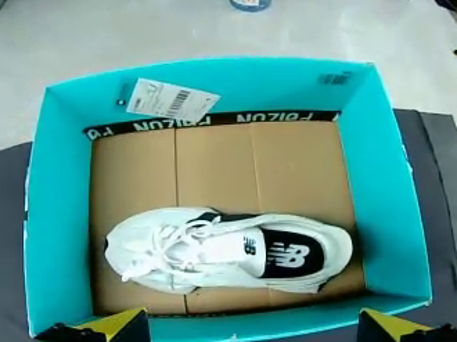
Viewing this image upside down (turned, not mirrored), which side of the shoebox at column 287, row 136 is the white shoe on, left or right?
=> Right
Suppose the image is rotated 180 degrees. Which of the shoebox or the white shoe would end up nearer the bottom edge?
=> The shoebox
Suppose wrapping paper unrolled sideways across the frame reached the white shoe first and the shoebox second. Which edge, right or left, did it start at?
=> Left
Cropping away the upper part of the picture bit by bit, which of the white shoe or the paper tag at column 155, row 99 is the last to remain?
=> The white shoe
